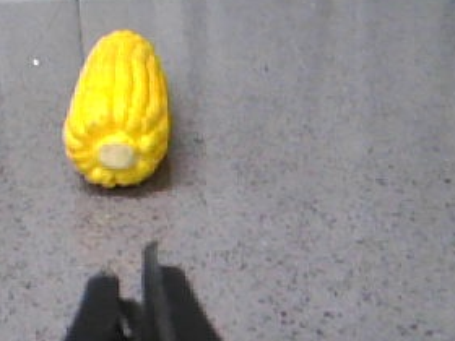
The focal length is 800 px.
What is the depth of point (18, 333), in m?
0.287
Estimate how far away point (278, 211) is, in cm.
35.7
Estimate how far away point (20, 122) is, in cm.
48.0
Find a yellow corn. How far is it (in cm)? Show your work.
Position in the image: (119, 117)
Opposite edges: (69, 108), (168, 108)
Size in pixels = 168 − 69 = 99 px
Real size ≈ 4.8 cm
Depth = focal length × real size ÷ size in pixels = 800 × 4.8 ÷ 99 = 38.8 cm
